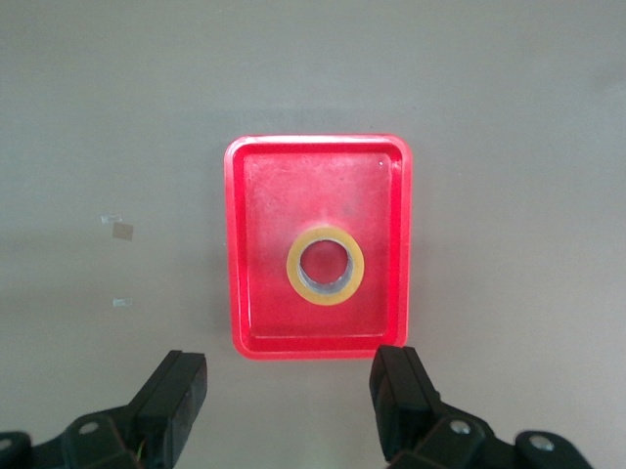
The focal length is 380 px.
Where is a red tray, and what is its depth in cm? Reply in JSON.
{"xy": [259, 195], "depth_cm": 56.5}
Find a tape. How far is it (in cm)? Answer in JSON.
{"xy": [325, 265], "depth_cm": 58.3}
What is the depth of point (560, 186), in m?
0.569
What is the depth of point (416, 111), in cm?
55.1
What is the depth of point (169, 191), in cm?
56.3
